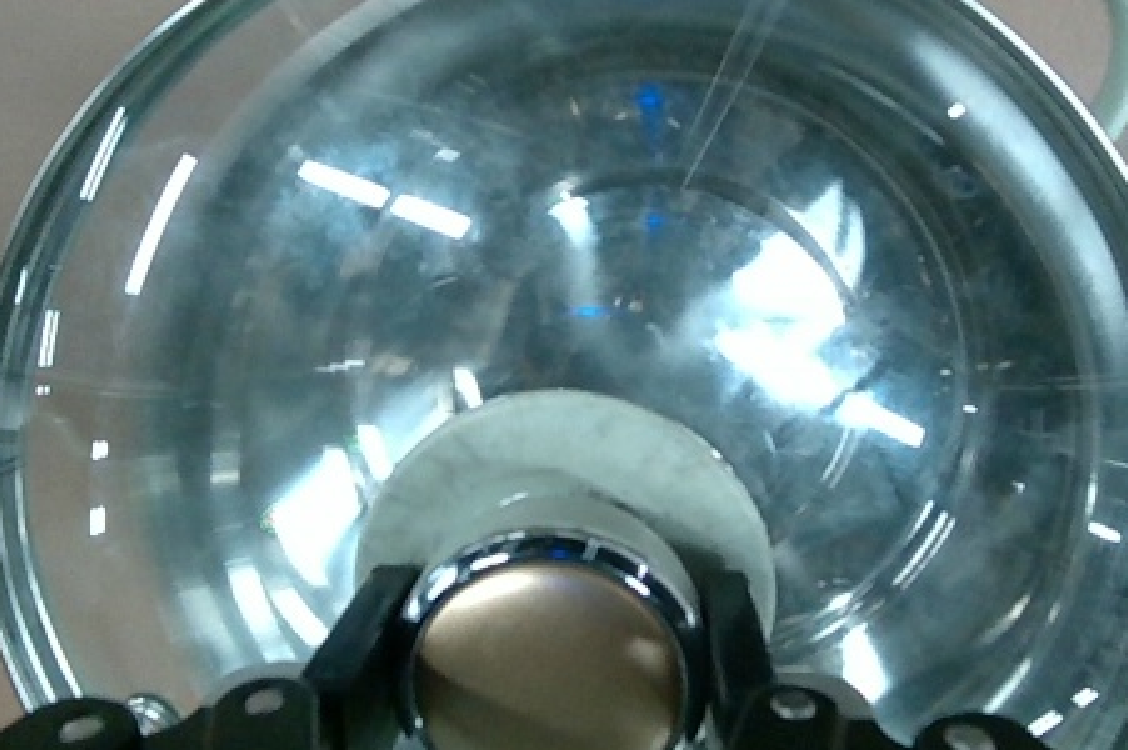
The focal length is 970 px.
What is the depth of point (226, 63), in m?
0.170
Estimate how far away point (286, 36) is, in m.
0.169
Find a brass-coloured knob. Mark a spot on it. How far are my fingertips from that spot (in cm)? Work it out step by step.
Where the fingertips would meet: pixel (557, 654), depth ≈ 16.4 cm
Brass-coloured knob: pixel (548, 661), depth ≈ 13.3 cm
Forward = object depth - fingertip depth = 13.3 - 16.4 = -3.1 cm
Right of the fingertips ≈ 0.1 cm
Down from the fingertips ≈ -1.1 cm
Total distance = sqrt(forward^2 + right^2 + down^2) = sqrt((-3.1)^2 + 0.1^2 + (-1.1)^2) = 3.3 cm
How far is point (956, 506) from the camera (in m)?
0.189
